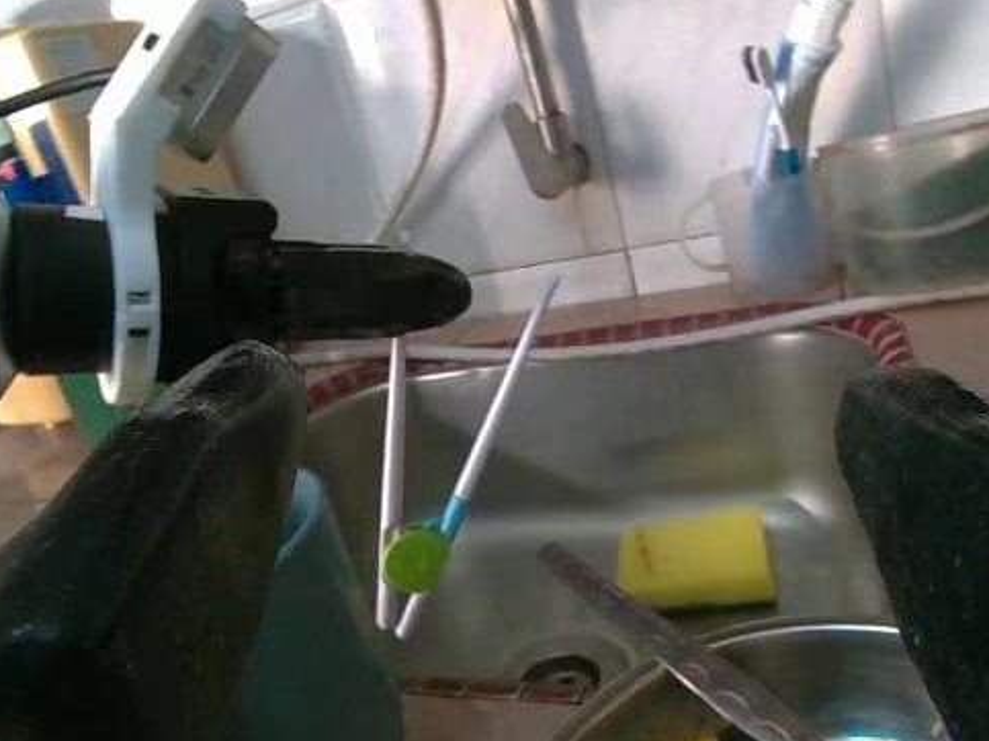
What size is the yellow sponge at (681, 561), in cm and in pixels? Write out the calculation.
Actual size ≈ 9.4 cm
Edge pixels: (619, 567), (766, 553)
Size in pixels = √((766 − 619)² + (567 − 553)²) = 148 px
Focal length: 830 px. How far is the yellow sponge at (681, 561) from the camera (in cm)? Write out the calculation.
Depth = focal length × actual size / size in pixels = 830 × 9.4 / 148 = 52.7 cm
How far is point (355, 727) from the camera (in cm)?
20.7
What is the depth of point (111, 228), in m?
0.216
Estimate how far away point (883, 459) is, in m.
0.090
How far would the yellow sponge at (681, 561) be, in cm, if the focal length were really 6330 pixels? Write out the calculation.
Depth = focal length × actual size / size in pixels = 6330 × 9.4 / 148 = 402.0 cm
